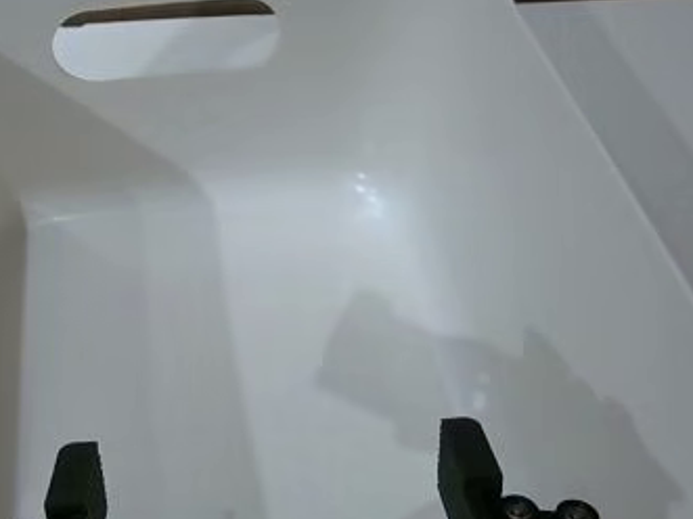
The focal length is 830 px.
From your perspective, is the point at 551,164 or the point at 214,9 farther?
the point at 214,9

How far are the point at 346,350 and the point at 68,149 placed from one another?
13.0cm

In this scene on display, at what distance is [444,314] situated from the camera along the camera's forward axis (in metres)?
0.298

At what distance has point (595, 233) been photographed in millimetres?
195

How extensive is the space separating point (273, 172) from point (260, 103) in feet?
0.105

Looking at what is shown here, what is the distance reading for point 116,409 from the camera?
27.7 centimetres

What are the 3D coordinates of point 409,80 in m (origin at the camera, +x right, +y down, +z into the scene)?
(0.022, -0.065, 0.297)

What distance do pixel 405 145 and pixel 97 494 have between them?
197 mm

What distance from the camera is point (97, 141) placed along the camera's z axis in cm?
30.5

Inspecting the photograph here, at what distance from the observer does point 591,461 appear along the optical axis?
198 millimetres

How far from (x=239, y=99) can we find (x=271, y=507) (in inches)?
5.73

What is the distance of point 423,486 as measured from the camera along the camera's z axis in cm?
26.5

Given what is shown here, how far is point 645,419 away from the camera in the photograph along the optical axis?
18.0cm

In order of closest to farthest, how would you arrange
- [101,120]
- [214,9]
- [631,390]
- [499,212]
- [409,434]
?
[631,390], [499,212], [409,434], [101,120], [214,9]

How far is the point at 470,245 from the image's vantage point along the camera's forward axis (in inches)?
11.12

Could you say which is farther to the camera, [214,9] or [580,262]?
[214,9]

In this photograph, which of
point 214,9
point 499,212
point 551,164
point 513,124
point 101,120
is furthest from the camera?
point 214,9

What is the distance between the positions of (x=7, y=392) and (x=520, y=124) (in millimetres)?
189

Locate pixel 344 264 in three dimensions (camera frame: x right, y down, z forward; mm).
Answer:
(-1, 2, 314)

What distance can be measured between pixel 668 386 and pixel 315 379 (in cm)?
13.7

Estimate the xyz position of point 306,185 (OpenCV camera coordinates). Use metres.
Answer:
(-0.016, -0.030, 0.331)

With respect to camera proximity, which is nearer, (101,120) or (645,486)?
(645,486)

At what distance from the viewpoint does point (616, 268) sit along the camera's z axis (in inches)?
7.46
